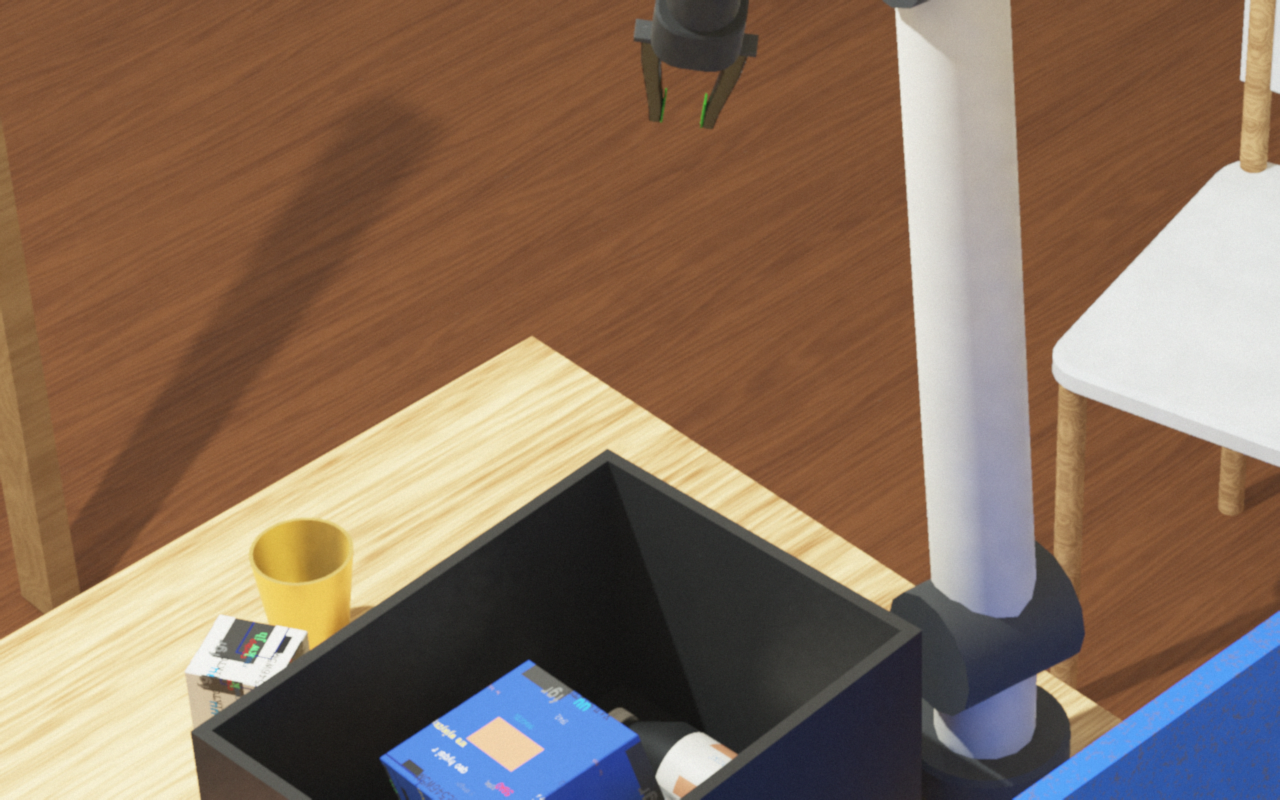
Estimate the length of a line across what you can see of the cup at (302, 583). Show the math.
Actual size ≈ 7.3 cm
Opposite edges: (260, 596), (352, 568)
Size in the image = √((352 − 260)² + (596 − 568)²) = 96 px
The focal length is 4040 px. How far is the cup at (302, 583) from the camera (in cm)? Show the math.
Depth = focal length × actual size ÷ size in the image = 4040 × 7.3 ÷ 96 = 307.2 cm
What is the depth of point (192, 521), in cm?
452.3
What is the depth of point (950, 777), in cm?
290.6
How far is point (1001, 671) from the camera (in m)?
2.844
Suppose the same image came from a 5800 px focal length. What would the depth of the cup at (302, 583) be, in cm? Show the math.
Depth = focal length × actual size ÷ size in the image = 5800 × 7.3 ÷ 96 = 441.0 cm
